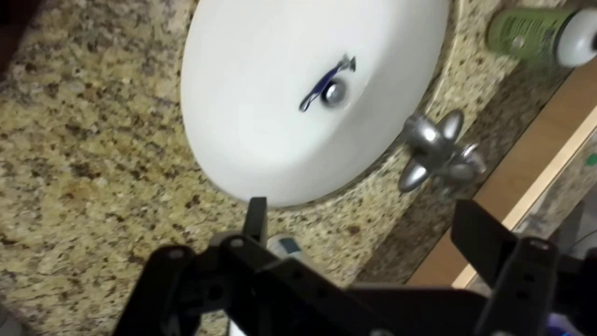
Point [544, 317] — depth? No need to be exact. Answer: About 3 in from the camera.
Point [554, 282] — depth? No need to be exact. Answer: About 4 in from the camera.
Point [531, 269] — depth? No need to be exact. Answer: About 4 in from the camera.
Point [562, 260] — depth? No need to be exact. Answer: About 5 in from the camera.
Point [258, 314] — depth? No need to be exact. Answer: About 4 in from the camera.
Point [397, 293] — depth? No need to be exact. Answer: About 4 in from the camera.
